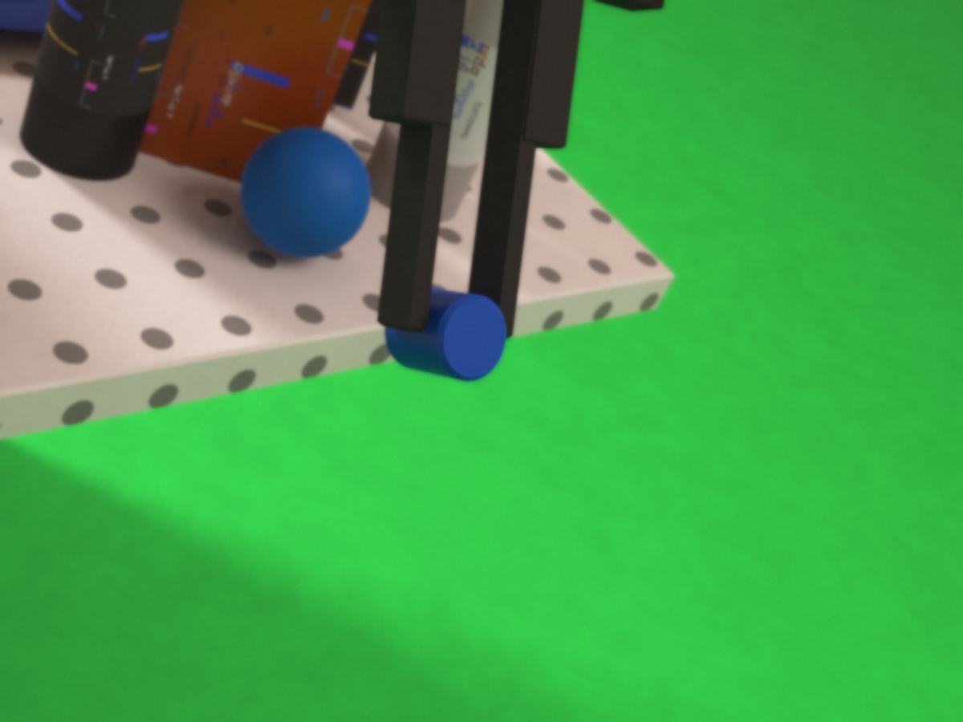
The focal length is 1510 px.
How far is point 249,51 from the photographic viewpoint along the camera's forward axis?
30.41 inches

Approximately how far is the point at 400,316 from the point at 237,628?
1.265m

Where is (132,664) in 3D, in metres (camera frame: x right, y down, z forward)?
(-0.358, 0.312, 1.547)

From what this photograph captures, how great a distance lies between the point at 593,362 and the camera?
2.332 meters

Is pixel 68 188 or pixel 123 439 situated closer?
pixel 68 188

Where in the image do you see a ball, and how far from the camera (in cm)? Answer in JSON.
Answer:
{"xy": [305, 192], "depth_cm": 74.0}

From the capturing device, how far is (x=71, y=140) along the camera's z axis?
29.54 inches

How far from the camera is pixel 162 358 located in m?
0.681

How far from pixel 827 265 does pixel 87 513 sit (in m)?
1.710

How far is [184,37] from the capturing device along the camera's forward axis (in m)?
0.765

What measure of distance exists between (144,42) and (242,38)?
0.196ft

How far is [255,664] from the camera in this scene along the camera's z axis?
1.609 meters

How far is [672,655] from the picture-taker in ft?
6.166

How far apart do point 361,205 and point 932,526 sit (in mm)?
1789

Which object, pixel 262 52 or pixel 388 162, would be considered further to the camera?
pixel 388 162

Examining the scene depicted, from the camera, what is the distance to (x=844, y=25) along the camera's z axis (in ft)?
13.670

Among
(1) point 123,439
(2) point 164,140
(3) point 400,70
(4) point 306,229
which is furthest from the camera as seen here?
(1) point 123,439

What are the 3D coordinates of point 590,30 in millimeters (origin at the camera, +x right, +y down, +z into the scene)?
(245, -745, 3397)
